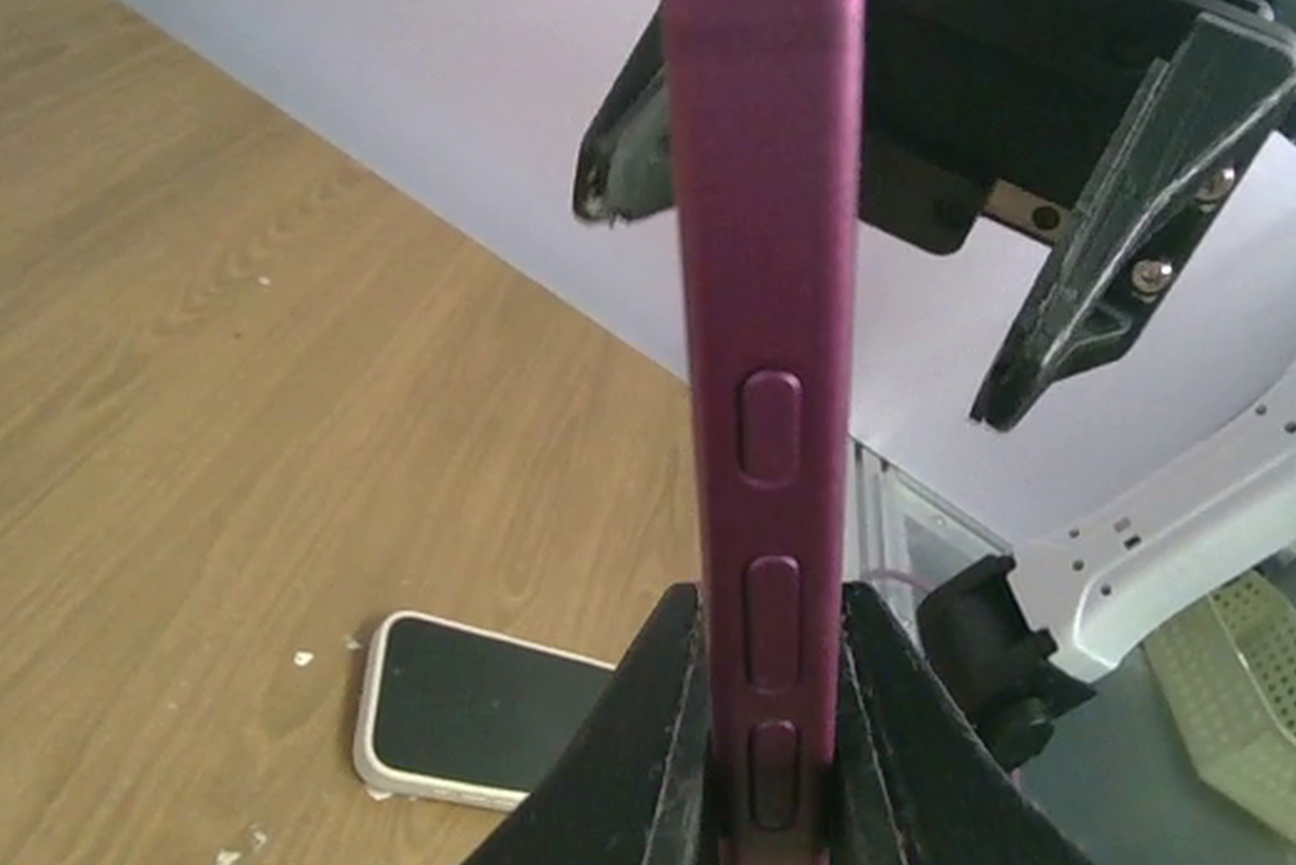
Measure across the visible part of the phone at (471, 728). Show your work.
Physical size ~ 7.6 cm
Endpoints: (452, 801), (497, 633)
Apparent size = sqrt((497 - 452)**2 + (801 - 633)**2) = 174 px
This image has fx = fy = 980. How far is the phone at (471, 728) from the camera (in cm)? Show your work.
Depth = focal length * physical size / apparent size = 980 * 7.6 / 174 = 42.8 cm
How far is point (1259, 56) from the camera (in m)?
0.155
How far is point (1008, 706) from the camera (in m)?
0.490
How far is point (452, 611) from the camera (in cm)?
45.8
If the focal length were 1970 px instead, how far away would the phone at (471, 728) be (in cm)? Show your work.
Depth = focal length * physical size / apparent size = 1970 * 7.6 / 174 = 86.0 cm
